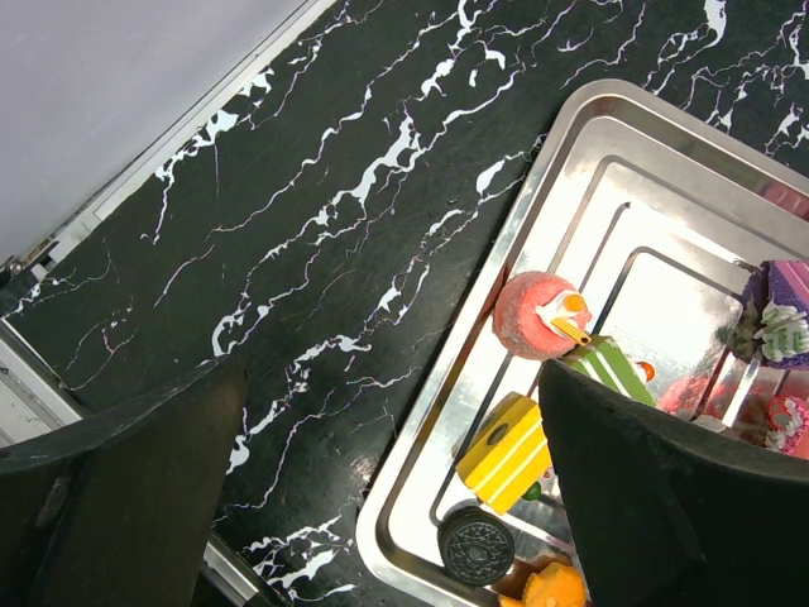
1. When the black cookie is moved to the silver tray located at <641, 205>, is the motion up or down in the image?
Up.
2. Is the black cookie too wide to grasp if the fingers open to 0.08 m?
Nope.
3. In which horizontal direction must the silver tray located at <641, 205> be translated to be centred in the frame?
Left.
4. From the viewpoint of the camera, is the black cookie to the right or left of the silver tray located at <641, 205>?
Left.
